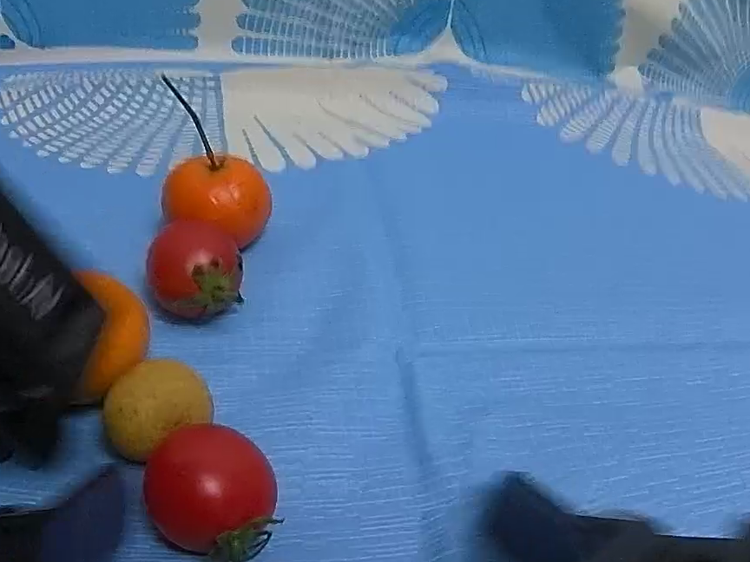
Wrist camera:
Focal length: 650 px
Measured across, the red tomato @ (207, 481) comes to 0.032 metres.
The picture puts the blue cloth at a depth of 0.215 metres.
